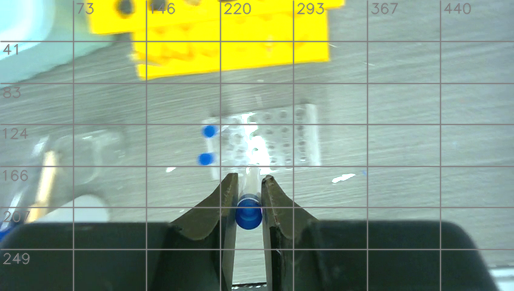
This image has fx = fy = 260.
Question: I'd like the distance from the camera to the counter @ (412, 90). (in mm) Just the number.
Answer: 317

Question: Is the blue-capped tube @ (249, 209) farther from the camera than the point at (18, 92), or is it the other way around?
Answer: point at (18, 92)

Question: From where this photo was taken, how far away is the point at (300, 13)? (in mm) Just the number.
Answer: 295

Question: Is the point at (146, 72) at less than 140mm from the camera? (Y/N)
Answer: N

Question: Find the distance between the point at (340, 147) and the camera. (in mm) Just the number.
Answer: 339

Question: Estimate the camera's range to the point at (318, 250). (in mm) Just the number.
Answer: 32

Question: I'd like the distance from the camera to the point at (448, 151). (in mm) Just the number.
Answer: 330

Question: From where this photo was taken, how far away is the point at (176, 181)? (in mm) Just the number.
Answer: 366

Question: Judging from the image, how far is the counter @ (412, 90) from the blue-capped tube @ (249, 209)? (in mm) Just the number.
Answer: 293

